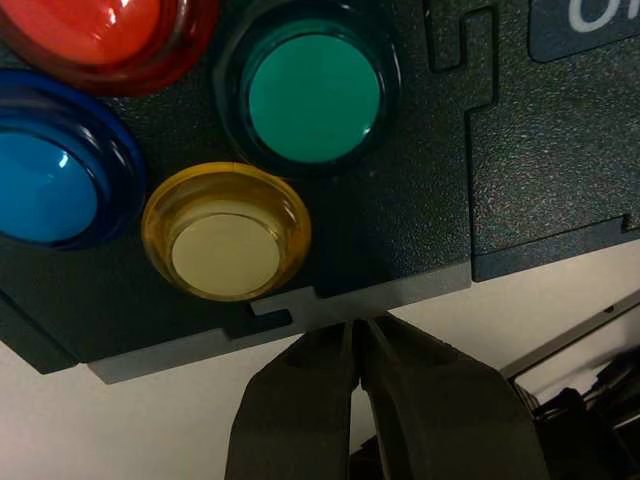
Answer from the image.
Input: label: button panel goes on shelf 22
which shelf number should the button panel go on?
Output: it should go on shelf 22.
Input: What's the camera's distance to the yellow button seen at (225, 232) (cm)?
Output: 8.0
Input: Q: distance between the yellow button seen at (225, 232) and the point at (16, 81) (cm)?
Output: 3.9
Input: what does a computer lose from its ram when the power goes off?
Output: any unsaved data
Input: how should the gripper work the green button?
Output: push straight down gently, fingers closed
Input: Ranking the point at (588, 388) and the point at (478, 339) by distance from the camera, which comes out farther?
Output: point at (588, 388)
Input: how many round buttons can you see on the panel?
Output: there are four round buttons.
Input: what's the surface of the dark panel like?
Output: speckled, slightly grainy
